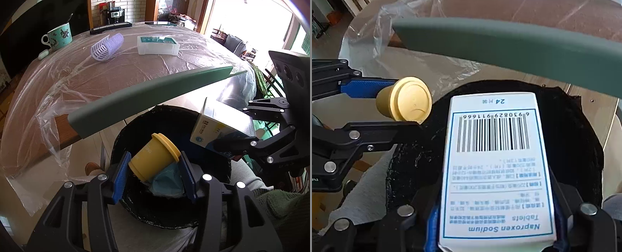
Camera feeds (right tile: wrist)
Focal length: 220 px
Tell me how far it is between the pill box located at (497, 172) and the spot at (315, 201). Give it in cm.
103.1 cm.
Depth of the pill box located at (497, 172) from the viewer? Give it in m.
0.089 m.
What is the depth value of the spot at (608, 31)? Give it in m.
0.123 m.
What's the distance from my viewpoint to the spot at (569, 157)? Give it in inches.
7.5 in.
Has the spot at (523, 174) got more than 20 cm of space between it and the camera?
No.
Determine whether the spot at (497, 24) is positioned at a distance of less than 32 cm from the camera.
Yes.
